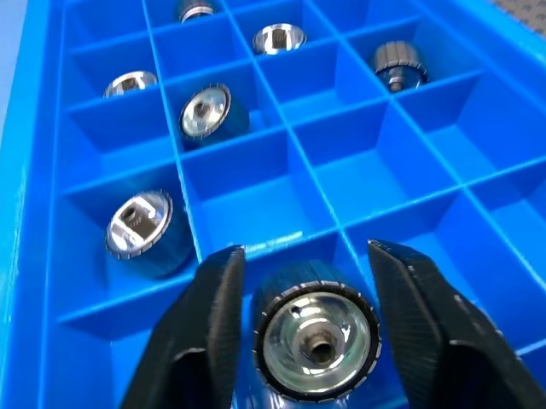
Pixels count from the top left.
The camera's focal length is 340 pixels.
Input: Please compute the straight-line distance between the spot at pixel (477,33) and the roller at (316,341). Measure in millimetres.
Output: 157mm
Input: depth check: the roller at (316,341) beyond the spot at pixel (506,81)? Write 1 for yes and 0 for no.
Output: 0
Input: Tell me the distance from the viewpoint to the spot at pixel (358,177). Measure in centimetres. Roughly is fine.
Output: 17cm
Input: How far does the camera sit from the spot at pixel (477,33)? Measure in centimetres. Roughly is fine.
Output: 15cm
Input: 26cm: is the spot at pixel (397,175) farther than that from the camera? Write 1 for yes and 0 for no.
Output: 0
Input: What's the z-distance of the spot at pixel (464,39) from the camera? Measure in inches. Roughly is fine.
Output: 6in
